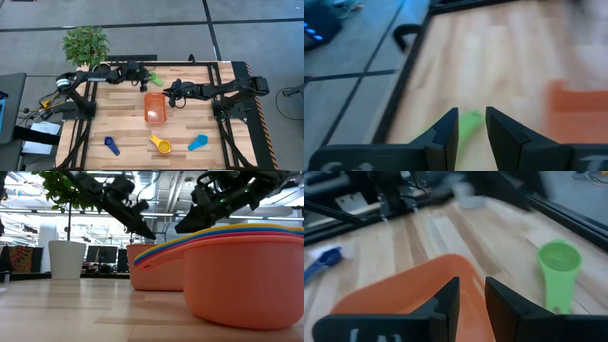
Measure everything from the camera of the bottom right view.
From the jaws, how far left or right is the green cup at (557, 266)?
167 mm right
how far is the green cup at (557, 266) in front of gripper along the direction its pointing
155 mm
